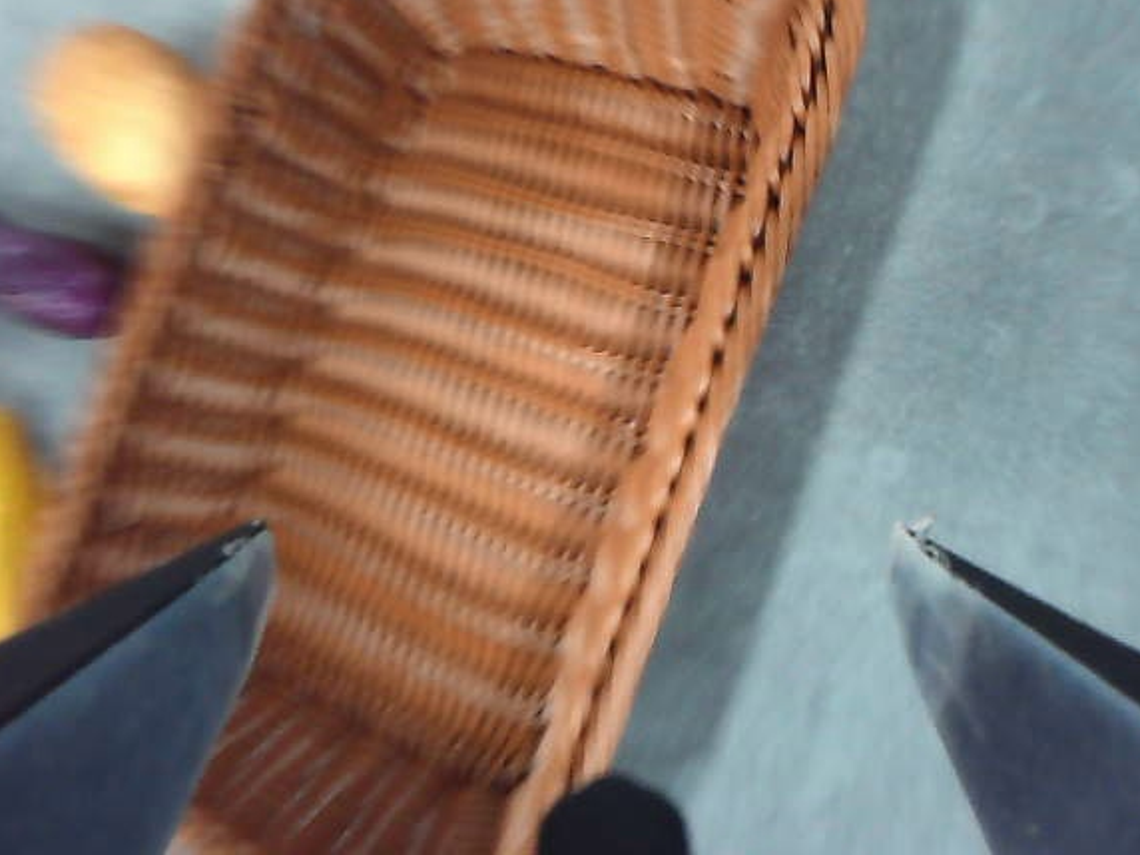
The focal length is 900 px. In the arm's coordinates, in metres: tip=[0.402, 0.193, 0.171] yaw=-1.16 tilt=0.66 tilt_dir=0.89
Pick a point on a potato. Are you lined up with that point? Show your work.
Potato: at (118, 116)
Where the gripper would land if it went straight down: (763, 556)
Error right in the picture ≈ -0.205 m
Error up in the picture ≈ 0.145 m
Picture right, in the arm's axes = (cos(yaw), sin(yaw)) = (cos(-1.16), sin(-1.16)) = (0.399, -0.917)
Picture up, in the arm's axes = (-sin(yaw), cos(yaw)) = (0.917, 0.399)
Move = error right * picture right + error up * picture up = -0.205 * (0.399, -0.917) + 0.145 * (0.917, 0.399) = (0.051, 0.246) m
Target = tip + move = (0.402, 0.193) + (0.051, 0.246) = (0.453, 0.439) m
Length of the move = sqrt(0.051^2 + 0.246^2) = 0.251 m
Lined up (within 0.02 m)? 0.251 >= 0.02, so no
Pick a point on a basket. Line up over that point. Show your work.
Basket: at (489, 379)
Where the gripper would land if it went straight down: (763, 556)
Error right in the picture ≈ -0.089 m
Error up in the picture ≈ 0.058 m
Picture right, in the arm's axes = (cos(yaw), sin(yaw)) = (cos(-1.16), sin(-1.16)) = (0.399, -0.917)
Picture up, in the arm's axes = (-sin(yaw), cos(yaw)) = (0.917, 0.399)
Move = error right * picture right + error up * picture up = -0.089 * (0.399, -0.917) + 0.058 * (0.917, 0.399) = (0.018, 0.105) m
Target = tip + move = (0.402, 0.193) + (0.018, 0.105) = (0.420, 0.298) m
Length of the move = sqrt(0.018^2 + 0.105^2) = 0.107 m
Already lined up (within 0.02 m)? 0.107 >= 0.02, so no
